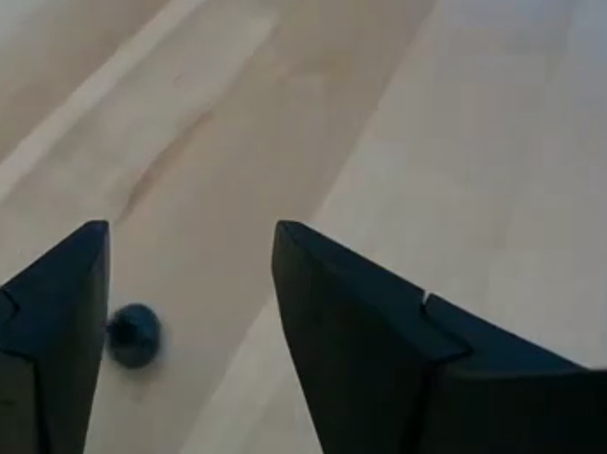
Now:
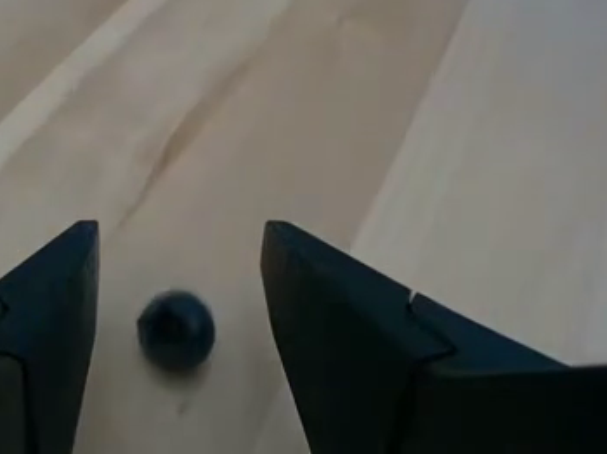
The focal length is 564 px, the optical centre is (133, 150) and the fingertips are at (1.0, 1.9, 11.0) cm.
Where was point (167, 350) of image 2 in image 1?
[123, 351]
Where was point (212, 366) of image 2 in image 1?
[166, 364]
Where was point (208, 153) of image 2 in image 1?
[173, 190]
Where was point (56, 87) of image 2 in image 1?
[48, 133]
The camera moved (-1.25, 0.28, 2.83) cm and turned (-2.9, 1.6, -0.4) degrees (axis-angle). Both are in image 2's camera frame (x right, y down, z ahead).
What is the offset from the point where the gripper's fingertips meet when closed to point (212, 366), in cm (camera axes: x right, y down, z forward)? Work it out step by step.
Match in image 1: (166, 364)
Lens distortion: small
Without the rotation = (166, 364) rotated by (2.9, -1.6, 0.4) degrees = (148, 332)
Shift in x = 148 - 212 = -64 px
Pixels from centre = 148 - 133 = 15 px
Depth = (focal length * move right - pixels from centre * move ahead) / shift = (564 * (-1.25) - 15 * 2.83) / (-64) = (-705 - 42.45) / (-64) = -747.45 / (-64) = 11.7 cm
Right of the camera = (x - centre x) * depth / focal length = (212 - 133) * 11.7 / 564 = 1.6 cm
Down from the camera = (y - centre y) * depth / focal length = (366 - 150) * 11.7 / 564 = 4.5 cm
From the fingertips = (right, down, depth) - fingertips = (1.6, 4.5, 11.7) - (1.0, 1.9, 11.0) = (0.6, 2.6, 0.7) cm
Between the fingers? no
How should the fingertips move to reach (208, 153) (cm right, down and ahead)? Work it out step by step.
Match in image 1: (173, 190)
Lens distortion: small
Without the rotation = (173, 190) rotated by (2.9, -1.6, 0.4) degrees = (157, 162)
Shift in x = 157 - 208 = -51 px
Pixels from centre = 157 - 133 = 24 px
Depth = (focal length * move right - pixels from centre * move ahead) / shift = (564 * (-1.25) - 24 * 2.83) / (-51) = (-705 - 67.92) / (-51) = -772.92 / (-51) = 15.2 cm
Right of the camera = (x - centre x) * depth / focal length = (208 - 133) * 15.2 / 564 = 2.0 cm
Down from the camera = (y - centre y) * depth / focal length = (153 - 150) * 15.2 / 564 = 0.1 cm
From the fingertips = (right, down, depth) - fingertips = (2.0, 0.1, 15.2) - (1.0, 1.9, 11.0) = (1.0, -1.8, 4.2) cm
Between the fingers? no
